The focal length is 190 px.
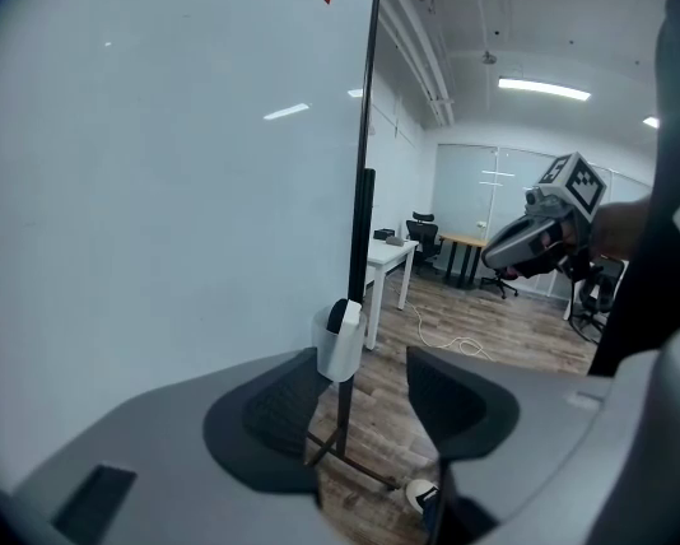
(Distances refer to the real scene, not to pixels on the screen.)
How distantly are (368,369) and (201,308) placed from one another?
4.476 feet

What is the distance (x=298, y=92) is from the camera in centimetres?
15.3

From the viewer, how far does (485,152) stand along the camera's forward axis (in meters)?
2.335

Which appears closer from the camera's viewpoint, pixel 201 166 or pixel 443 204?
pixel 201 166

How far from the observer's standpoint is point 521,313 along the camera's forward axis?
75.38 inches

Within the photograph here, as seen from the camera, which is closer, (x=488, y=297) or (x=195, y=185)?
(x=195, y=185)

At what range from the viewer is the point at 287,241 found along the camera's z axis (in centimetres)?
20.9

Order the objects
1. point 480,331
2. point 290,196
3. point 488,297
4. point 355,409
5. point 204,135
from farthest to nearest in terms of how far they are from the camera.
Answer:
point 488,297 > point 480,331 > point 355,409 > point 290,196 > point 204,135

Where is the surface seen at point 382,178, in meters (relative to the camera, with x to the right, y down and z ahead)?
(0.509, -1.137, 2.129)

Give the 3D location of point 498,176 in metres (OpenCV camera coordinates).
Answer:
(2.618, -1.568, 2.348)

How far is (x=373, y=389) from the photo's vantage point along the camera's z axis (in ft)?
3.759

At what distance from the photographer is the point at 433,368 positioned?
69 millimetres

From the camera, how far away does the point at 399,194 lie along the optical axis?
8.409 feet

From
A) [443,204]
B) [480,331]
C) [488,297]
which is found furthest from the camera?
[443,204]

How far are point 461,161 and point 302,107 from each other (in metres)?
3.628

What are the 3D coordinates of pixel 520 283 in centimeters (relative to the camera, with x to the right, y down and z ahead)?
(302.8, 24.6, 248.3)

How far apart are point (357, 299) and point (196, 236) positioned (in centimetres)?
29.7

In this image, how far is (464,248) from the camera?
283.6cm

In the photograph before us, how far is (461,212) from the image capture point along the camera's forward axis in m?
2.812

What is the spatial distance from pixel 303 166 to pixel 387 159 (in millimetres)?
2394

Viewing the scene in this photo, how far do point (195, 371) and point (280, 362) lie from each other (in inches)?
5.47

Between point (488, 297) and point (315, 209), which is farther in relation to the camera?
point (488, 297)

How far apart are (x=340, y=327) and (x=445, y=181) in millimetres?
3536
